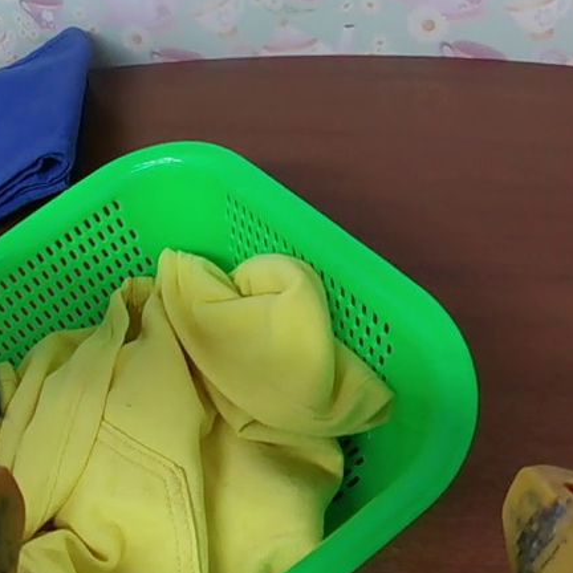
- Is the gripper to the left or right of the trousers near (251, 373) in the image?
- right
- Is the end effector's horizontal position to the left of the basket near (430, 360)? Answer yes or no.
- yes
